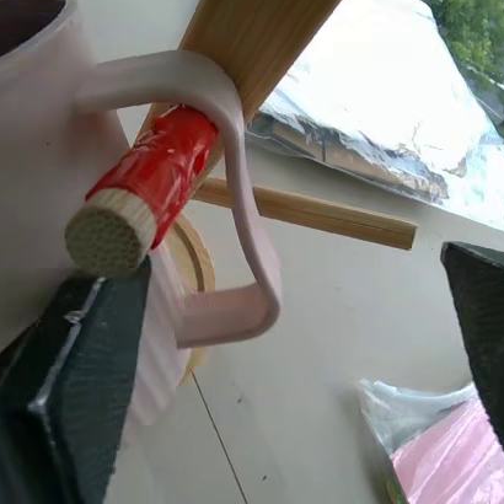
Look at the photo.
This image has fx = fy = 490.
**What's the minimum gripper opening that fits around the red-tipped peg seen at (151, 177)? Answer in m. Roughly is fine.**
0.01 meters.

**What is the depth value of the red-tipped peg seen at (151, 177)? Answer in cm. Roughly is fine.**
7 centimeters.

